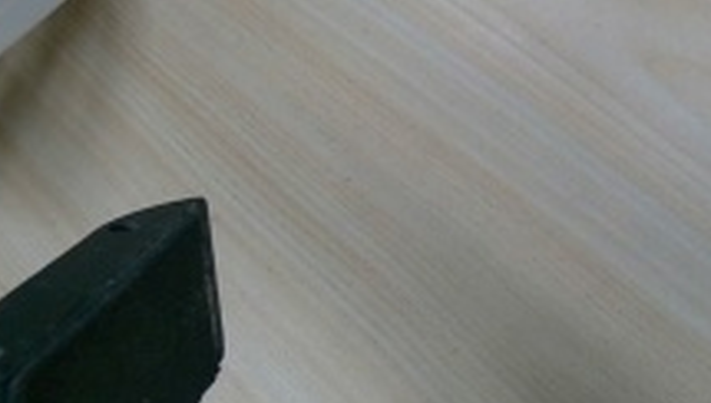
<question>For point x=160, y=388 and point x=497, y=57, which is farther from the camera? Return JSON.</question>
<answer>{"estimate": "point x=497, y=57"}</answer>
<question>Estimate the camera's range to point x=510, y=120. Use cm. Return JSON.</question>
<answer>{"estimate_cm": 19.0}</answer>
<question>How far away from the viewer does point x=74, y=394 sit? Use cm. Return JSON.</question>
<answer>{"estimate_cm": 7.0}</answer>
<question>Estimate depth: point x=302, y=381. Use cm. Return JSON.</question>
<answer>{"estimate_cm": 18.3}</answer>
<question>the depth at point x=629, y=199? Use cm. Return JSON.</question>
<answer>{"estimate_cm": 17.3}</answer>
